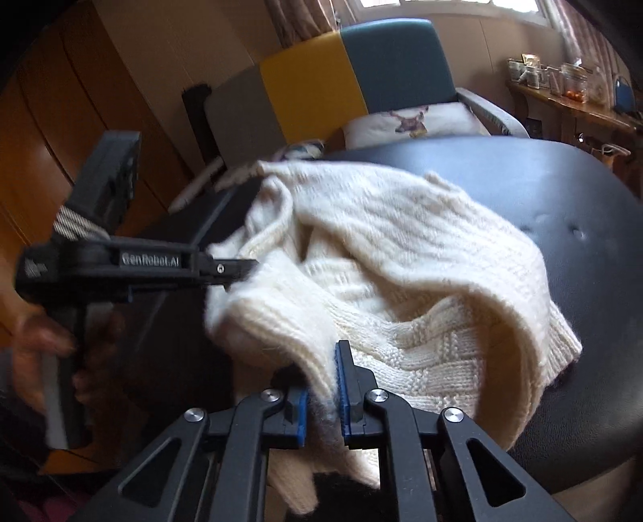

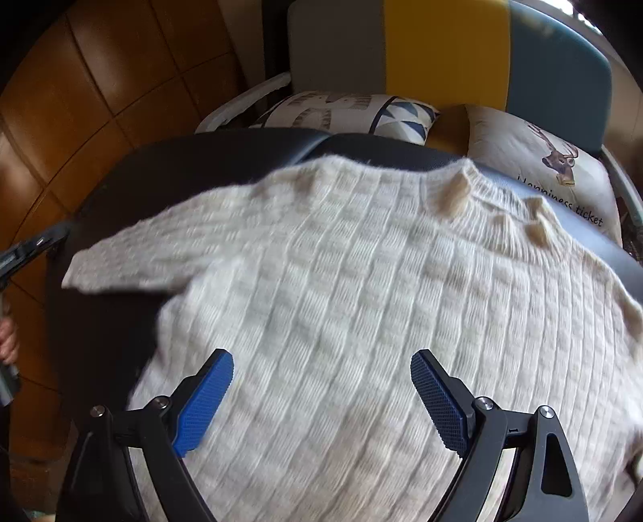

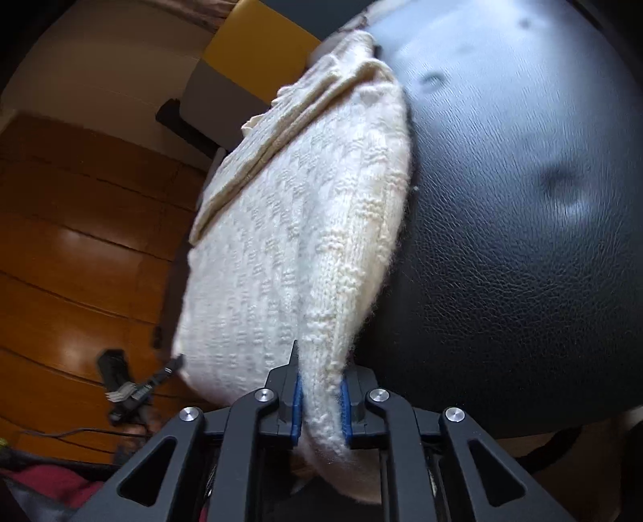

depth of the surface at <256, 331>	177 mm.
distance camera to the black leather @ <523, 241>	75 mm.
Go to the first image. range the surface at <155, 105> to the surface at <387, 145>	1705 mm.
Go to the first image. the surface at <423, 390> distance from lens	124 mm.
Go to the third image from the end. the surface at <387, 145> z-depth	433 mm.
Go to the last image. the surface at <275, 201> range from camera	217 mm.
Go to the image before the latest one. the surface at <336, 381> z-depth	146 mm.
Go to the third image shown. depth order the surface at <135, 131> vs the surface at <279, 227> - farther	The surface at <135, 131>.
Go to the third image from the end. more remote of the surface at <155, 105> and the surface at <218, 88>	The surface at <155, 105>.
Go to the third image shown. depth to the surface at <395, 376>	106 mm.
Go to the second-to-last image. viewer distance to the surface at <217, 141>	400 mm.
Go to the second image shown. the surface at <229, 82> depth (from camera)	966 mm.
